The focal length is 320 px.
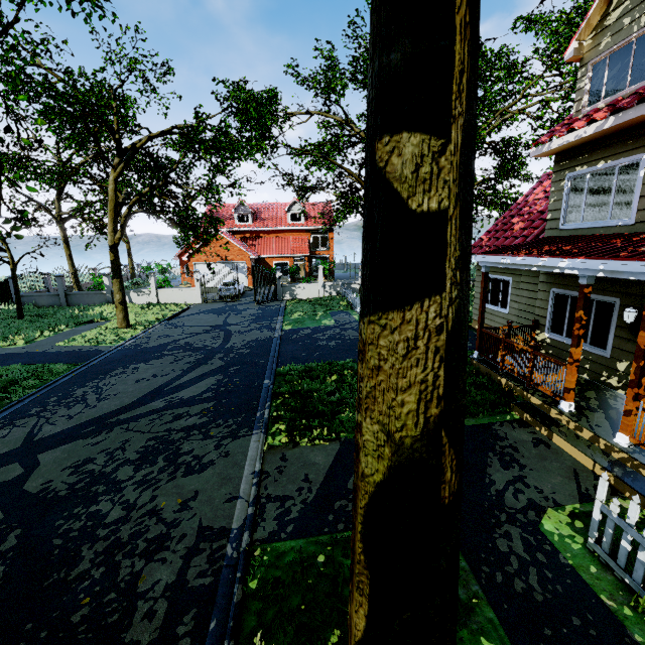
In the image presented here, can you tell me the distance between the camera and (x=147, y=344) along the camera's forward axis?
47.4 ft

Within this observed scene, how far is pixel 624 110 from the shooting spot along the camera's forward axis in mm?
6938

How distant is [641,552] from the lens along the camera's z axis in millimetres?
3520

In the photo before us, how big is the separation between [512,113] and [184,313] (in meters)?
23.2

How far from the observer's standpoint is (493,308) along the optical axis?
43.9 feet

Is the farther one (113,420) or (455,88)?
(113,420)

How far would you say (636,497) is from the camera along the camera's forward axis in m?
3.55

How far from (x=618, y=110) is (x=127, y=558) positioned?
12322mm

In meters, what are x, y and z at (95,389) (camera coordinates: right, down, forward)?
(-6.89, 2.03, 9.77)

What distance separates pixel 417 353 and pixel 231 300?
2485cm

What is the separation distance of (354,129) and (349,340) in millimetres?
18117

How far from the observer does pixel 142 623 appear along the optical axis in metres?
3.59

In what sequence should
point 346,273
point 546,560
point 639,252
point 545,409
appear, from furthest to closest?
1. point 346,273
2. point 545,409
3. point 639,252
4. point 546,560

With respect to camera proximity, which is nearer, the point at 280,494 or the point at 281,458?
the point at 280,494

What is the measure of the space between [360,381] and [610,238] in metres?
7.76

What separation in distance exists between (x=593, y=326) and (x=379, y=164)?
8863 millimetres

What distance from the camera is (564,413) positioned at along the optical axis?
6.51 meters

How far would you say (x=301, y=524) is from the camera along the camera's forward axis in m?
4.76

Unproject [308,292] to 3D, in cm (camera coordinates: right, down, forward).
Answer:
(-109, -239, 2591)

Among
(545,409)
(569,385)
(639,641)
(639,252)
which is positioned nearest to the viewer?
(639,641)

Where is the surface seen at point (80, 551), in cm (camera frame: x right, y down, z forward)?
(-336, 317, 446)

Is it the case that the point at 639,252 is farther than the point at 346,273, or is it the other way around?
the point at 346,273

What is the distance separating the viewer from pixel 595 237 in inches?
292
